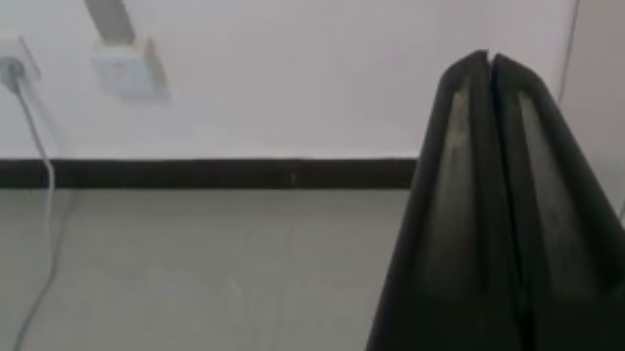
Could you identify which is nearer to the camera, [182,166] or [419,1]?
[419,1]

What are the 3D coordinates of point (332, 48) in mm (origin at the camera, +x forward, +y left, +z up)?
(899, -25, 162)

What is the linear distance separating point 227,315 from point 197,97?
0.989 ft

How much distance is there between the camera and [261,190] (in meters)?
1.14

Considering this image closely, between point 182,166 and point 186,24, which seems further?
point 182,166

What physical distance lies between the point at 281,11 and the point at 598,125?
1.299 ft

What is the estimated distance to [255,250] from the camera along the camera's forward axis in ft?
3.55

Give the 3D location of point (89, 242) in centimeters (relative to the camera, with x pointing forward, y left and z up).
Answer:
(112.9, 32.2, -9.4)

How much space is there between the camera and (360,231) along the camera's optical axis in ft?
3.52

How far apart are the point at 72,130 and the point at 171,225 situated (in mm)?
196

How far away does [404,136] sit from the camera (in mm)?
1015

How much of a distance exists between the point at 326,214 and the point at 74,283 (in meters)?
0.37

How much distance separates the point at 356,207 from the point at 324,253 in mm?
87

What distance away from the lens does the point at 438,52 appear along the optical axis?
2.887ft

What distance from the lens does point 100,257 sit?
3.649 feet

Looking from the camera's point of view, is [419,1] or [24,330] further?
[24,330]

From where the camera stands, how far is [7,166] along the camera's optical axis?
116.7cm

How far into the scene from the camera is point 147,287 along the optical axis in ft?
3.52

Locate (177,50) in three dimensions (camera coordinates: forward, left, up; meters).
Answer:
(0.934, 0.169, 0.161)

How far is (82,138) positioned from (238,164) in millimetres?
223

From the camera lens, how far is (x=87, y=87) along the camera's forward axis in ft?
3.31
